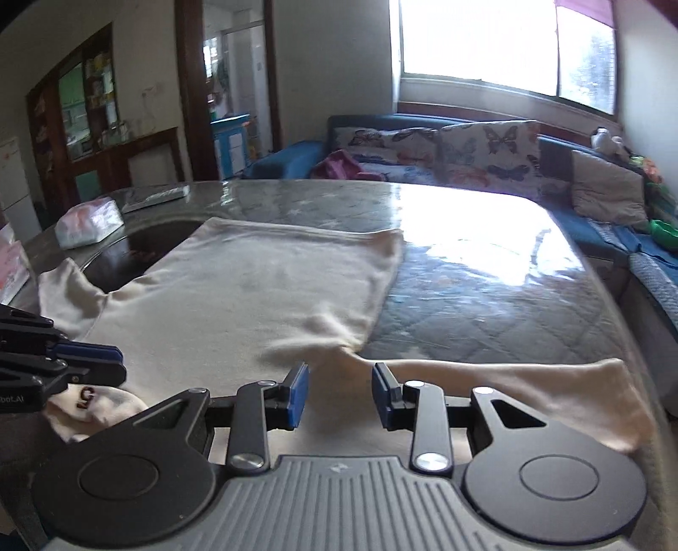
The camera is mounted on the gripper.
Q: Distance of the spot at pixel [363, 404] from camera < 40 centimetres? (yes/no)
A: yes
Q: What's the camera's distance to the spot at pixel [123, 272]? Answer in a sentence.
A: The spot at pixel [123, 272] has a depth from the camera of 35.3 centimetres.
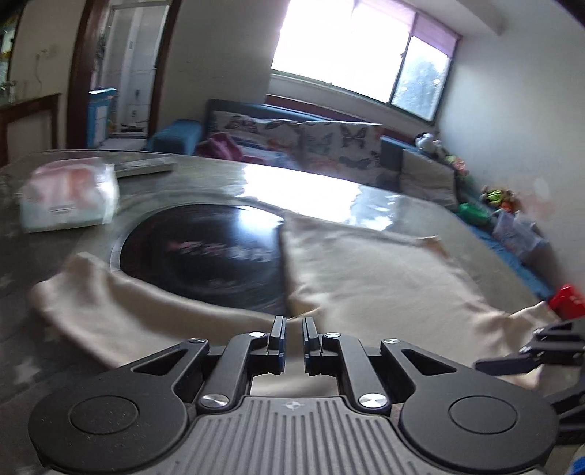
Q: Distance of the spot at pixel [389, 79] from camera < 590 centimetres? (yes/no)
A: yes
Q: What's the camera's distance to the spot at pixel [152, 336]? Answer in a sentence.
A: The spot at pixel [152, 336] has a depth from the camera of 17.7 centimetres.
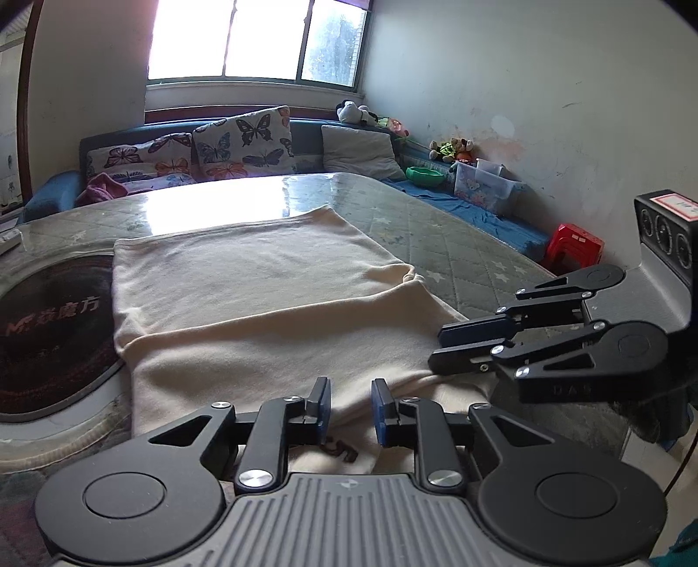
Q: Distance of the spot at pixel [484, 107] from camera < 400 centimetres? (yes/no)
A: yes
Q: What's the camera's distance to the spot at pixel [585, 476]? Answer in a sentence.
A: The spot at pixel [585, 476] has a depth from the camera of 4.8 centimetres.
